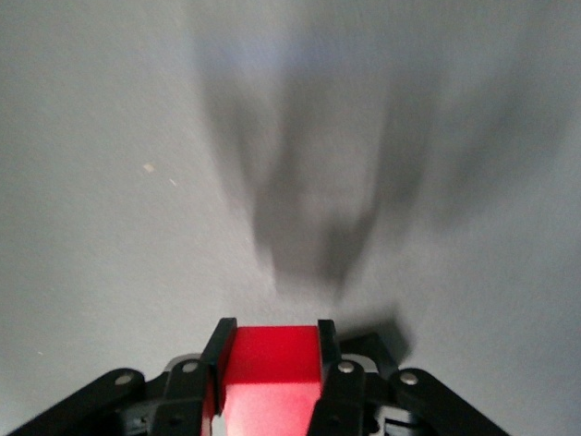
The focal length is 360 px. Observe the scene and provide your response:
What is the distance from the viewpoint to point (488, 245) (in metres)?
0.156

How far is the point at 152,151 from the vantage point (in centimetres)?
14.9

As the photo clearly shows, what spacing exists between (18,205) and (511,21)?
0.215m

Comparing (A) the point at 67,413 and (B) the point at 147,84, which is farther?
(B) the point at 147,84

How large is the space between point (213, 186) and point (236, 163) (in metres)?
0.015

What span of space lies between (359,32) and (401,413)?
0.389ft

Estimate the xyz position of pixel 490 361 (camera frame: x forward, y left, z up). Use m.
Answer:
(0.192, -0.108, -0.078)

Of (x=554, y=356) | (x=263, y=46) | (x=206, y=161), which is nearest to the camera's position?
(x=263, y=46)

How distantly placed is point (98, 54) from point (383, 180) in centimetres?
11.9

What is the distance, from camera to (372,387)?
0.112m

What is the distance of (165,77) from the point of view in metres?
0.132

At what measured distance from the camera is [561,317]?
172 mm

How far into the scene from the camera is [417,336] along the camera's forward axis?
188 millimetres

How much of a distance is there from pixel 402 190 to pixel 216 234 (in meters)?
0.087

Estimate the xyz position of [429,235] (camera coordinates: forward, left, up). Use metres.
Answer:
(0.157, -0.061, -0.008)

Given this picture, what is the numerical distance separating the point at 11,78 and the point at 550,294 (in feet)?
0.817

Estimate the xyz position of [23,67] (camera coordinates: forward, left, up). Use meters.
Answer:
(0.136, 0.102, 0.057)

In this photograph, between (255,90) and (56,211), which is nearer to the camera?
(255,90)

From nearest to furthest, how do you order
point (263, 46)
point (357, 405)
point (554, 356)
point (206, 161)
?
point (357, 405) → point (263, 46) → point (206, 161) → point (554, 356)

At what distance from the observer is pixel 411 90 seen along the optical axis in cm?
12.5

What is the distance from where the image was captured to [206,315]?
7.83 inches

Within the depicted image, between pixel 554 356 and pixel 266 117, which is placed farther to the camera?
pixel 554 356

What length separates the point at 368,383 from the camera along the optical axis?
0.113 m
